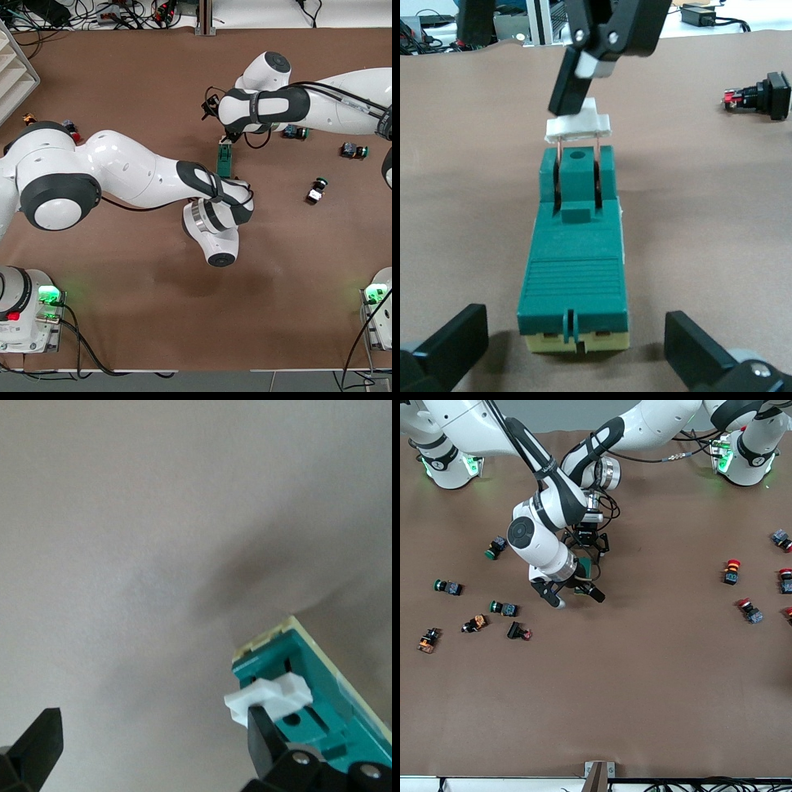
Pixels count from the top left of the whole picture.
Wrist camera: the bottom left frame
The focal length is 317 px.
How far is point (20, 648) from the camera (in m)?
0.27
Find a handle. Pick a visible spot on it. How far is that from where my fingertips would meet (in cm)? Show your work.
Where the fingertips would meet: at (155, 712), depth ≈ 16.4 cm
Handle: at (270, 699), depth ≈ 14.9 cm
Forward = object depth - fingertip depth = 14.9 - 16.4 = -1.5 cm
Right of the fingertips ≈ 5.5 cm
Down from the fingertips ≈ -1.1 cm
Straight-line distance = √(forward² + right² + down²) = √((-1.5)² + 5.5² + (-1.1)²) = 5.8 cm
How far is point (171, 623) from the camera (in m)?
0.21
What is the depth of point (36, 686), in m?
0.29
